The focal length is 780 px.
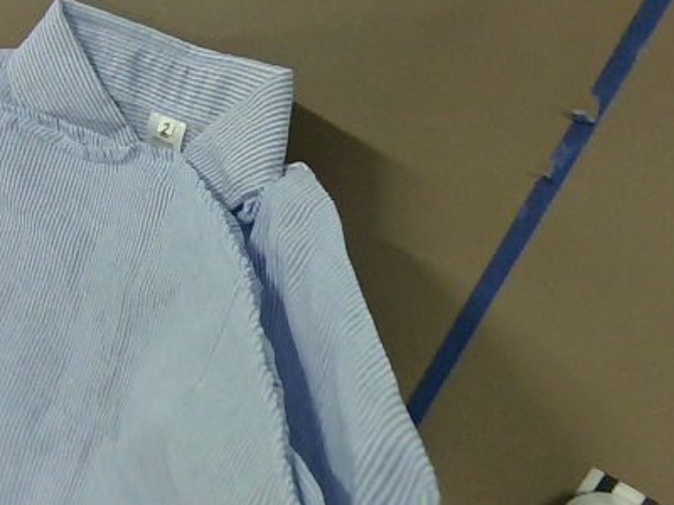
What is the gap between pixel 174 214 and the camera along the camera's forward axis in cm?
34.6

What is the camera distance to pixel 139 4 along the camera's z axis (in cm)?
38.3

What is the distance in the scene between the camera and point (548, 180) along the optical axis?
0.348m

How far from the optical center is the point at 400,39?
1.173 feet

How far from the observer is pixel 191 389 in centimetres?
30.8

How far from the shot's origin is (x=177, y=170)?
0.349 metres

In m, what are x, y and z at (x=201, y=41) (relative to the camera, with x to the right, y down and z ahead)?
(-0.066, -0.103, 0.378)

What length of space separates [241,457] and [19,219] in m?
0.186

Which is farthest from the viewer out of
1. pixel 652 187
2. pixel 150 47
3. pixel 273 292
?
pixel 150 47

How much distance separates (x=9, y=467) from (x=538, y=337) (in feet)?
0.840

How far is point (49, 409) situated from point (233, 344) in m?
0.123

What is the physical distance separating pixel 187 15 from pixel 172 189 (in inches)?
3.61

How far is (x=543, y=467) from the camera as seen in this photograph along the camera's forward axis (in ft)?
1.176

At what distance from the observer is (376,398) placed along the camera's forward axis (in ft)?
0.763

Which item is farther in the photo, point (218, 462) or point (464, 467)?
point (464, 467)

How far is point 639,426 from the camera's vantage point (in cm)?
34.8

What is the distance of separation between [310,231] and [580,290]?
0.134 meters

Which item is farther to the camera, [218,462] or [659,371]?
[659,371]

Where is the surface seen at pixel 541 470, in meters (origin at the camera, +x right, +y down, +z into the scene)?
(0.093, 0.100, 0.359)

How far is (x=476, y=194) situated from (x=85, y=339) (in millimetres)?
191

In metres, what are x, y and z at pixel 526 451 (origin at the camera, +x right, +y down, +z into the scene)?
(0.087, 0.092, 0.360)

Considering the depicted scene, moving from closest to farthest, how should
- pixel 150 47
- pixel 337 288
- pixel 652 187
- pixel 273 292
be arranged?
pixel 337 288
pixel 273 292
pixel 652 187
pixel 150 47

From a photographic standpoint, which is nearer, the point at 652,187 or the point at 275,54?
the point at 652,187
